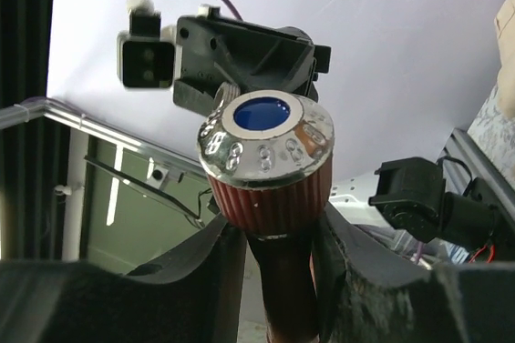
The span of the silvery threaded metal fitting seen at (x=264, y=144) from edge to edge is 3.5 cm.
